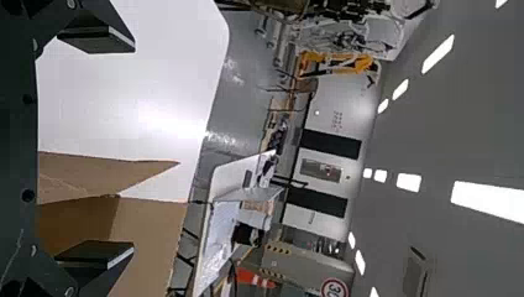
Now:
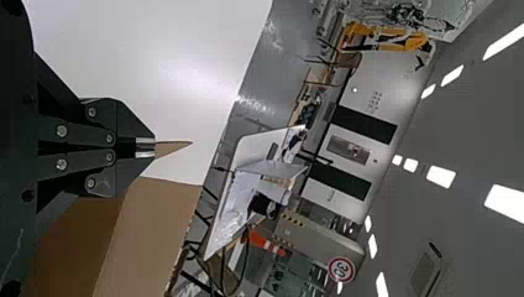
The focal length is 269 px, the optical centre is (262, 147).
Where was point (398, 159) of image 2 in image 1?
[368, 171]
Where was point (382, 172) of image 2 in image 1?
[356, 187]
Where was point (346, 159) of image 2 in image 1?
[320, 179]
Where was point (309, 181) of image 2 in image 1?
[288, 207]
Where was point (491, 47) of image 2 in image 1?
[426, 62]
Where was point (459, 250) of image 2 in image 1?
[439, 249]
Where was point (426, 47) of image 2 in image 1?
[373, 67]
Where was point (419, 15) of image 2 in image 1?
[361, 40]
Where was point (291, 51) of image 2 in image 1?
[251, 83]
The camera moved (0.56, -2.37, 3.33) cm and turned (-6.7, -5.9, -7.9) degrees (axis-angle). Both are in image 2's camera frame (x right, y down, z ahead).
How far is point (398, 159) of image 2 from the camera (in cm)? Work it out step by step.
Same point in image 1: (368, 171)
Lens distortion: small
Without the rotation = (368, 171) rotated by (6.7, 5.9, 7.9) degrees = (398, 157)
Disparity in y = 157 - 159 = -2 px, too small to triangulate
Depth by eye ~ 863.0 cm
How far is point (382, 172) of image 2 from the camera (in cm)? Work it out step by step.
Same point in image 1: (356, 187)
Lens distortion: small
Without the rotation = (356, 187) rotated by (6.7, 5.9, 7.9) degrees = (382, 171)
Disparity in y = 171 - 172 = -1 px, too small to triangulate
Depth by eye ~ 960.0 cm
